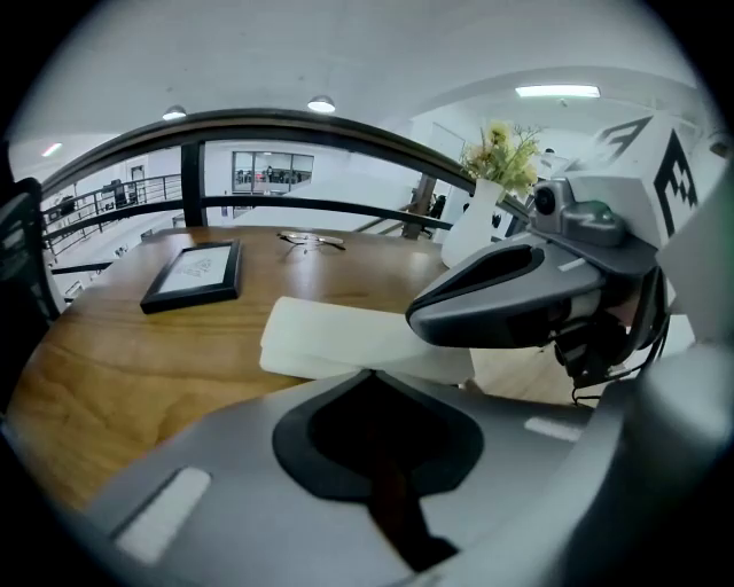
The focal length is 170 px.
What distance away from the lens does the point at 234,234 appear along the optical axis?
0.954 feet

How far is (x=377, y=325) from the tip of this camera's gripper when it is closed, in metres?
0.035

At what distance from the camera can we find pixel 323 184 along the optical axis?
5.831 feet

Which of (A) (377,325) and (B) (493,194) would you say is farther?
(B) (493,194)

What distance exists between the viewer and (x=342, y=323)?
13.3 centimetres

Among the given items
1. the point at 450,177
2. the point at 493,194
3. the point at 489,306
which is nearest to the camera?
the point at 489,306

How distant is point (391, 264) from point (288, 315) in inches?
8.90

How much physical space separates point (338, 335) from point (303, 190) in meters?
2.078

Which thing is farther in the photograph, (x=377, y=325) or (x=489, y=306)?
(x=377, y=325)

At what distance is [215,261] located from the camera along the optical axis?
7.29 inches

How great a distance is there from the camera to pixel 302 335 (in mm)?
123

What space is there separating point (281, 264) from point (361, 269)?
122 millimetres

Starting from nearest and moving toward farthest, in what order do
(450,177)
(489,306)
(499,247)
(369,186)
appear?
(489,306)
(499,247)
(450,177)
(369,186)

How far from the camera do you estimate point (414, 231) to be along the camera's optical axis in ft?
6.953

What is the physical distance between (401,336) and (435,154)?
0.576m

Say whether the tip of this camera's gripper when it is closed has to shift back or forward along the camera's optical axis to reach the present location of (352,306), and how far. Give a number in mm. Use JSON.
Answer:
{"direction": "forward", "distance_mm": 82}

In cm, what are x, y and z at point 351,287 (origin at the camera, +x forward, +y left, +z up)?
(22.3, 2.1, 0.2)

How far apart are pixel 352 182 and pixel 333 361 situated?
7.157 ft

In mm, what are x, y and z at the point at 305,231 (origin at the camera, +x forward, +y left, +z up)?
(378, 144, 134)

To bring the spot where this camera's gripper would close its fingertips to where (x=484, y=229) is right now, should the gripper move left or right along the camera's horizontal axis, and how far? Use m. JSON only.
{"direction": "right", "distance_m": 0.233}

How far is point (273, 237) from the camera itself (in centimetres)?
30.9

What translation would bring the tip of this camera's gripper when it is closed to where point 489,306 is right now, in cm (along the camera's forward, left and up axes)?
(-4.1, -4.7, 4.5)

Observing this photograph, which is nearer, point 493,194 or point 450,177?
point 493,194

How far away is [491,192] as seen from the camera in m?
0.268

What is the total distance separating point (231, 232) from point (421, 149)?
545 millimetres

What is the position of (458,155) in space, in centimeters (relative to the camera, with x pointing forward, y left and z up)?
(274.8, -183.7, 271.1)

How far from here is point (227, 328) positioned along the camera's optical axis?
5.00 inches
